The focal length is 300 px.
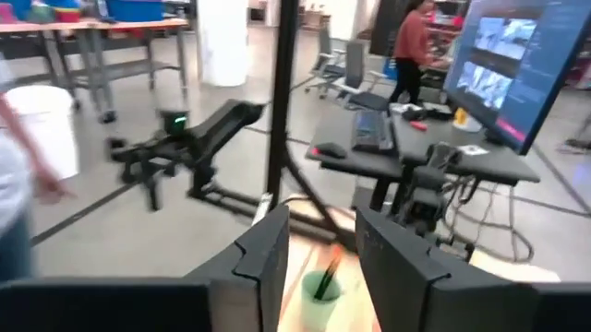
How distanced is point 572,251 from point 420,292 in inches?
117.11

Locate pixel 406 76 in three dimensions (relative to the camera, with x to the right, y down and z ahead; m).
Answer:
(1.180, -0.976, 3.187)

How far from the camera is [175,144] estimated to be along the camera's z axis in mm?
739

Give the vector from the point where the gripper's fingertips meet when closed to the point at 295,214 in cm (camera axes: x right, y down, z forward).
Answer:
(-1.4, 11.9, 76.9)

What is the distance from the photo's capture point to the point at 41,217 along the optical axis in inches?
73.18

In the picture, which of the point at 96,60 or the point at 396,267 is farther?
the point at 96,60

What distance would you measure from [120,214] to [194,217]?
0.477m

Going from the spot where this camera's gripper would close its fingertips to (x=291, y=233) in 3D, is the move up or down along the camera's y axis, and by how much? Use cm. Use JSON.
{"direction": "down", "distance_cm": 16.7}

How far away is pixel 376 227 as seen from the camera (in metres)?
0.086

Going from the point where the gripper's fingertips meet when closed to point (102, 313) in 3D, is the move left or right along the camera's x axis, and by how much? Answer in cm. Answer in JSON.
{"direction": "left", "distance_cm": 3.3}

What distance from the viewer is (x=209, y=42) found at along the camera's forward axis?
3.855 meters

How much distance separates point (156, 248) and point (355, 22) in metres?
4.431

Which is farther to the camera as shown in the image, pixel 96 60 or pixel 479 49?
pixel 96 60

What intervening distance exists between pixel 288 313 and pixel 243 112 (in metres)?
0.578

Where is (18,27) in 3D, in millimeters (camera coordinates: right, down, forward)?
(-2007, -1012, 2147)

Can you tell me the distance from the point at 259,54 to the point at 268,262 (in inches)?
212.51

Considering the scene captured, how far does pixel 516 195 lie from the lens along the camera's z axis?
275.0 centimetres

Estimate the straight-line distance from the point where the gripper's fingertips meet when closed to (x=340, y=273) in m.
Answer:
0.678

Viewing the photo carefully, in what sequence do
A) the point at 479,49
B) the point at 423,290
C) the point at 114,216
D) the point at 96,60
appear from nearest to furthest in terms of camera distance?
the point at 423,290 < the point at 479,49 < the point at 114,216 < the point at 96,60

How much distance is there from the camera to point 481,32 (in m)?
1.086

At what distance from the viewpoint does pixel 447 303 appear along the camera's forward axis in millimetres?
53

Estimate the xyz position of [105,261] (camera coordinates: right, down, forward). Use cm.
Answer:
(-105.5, 52.2, 164.4)

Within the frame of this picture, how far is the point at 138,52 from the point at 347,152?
13.594 feet

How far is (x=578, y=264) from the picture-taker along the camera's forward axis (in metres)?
2.071

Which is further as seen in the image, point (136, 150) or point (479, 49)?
point (479, 49)

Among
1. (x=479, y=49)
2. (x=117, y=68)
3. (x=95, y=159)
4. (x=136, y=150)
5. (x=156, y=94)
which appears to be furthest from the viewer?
(x=156, y=94)

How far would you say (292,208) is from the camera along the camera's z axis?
0.915 m
